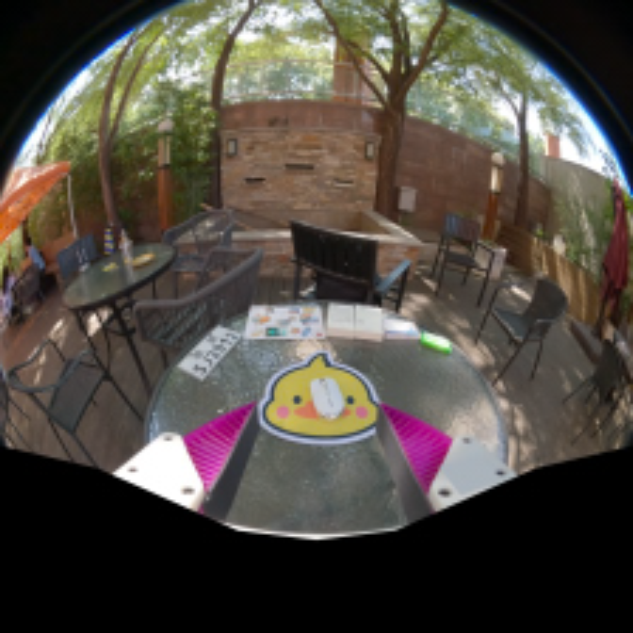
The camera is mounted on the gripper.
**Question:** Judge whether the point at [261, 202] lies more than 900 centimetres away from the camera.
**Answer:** No

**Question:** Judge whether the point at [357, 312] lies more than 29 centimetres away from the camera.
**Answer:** Yes

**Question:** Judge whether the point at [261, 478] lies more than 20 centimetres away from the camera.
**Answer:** Yes

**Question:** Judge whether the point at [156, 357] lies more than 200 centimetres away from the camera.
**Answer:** No

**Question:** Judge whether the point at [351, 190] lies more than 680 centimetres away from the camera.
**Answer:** No

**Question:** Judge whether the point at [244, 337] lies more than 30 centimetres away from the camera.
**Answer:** Yes

